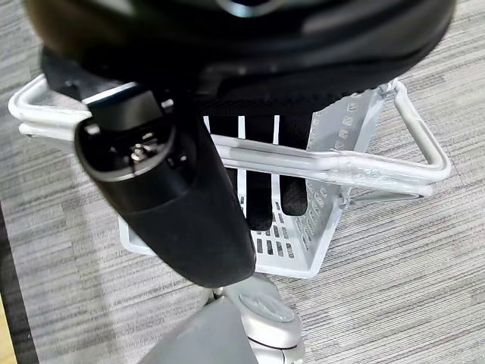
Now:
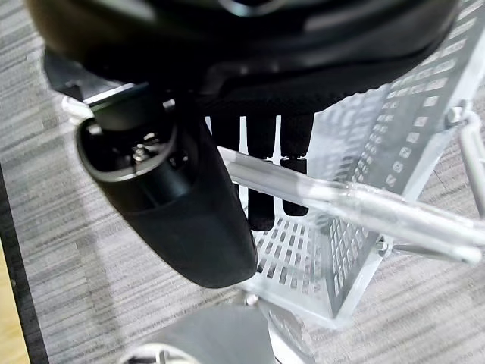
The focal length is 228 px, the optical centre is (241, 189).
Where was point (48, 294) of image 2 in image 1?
[29, 255]
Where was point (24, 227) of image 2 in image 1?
[6, 183]
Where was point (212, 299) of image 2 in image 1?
hidden
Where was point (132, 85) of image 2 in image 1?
on the gripper
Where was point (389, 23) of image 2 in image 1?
on the gripper
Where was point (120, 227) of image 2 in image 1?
hidden
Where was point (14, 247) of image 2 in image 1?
out of view
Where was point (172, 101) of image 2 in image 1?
on the gripper
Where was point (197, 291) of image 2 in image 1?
hidden
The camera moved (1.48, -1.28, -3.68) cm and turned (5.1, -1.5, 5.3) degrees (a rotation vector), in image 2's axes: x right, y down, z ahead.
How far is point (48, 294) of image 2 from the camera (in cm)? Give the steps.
Match in image 1: (29, 255)
Lens distortion: small
Corrected for the turn = (29, 255) rotated by (-5.1, 1.5, -5.3) degrees = (41, 295)
Parallax in x = 41 - 48 = -7 px, too small to triangulate
Depth ≈ 63.2 cm
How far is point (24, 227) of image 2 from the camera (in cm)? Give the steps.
Match in image 1: (6, 183)
Lens distortion: small
Corrected for the turn = (6, 183) rotated by (-5.1, 1.5, -5.3) degrees = (18, 224)
Parallax in x = 18 - 24 = -6 px, too small to triangulate
Depth ≈ 67.7 cm
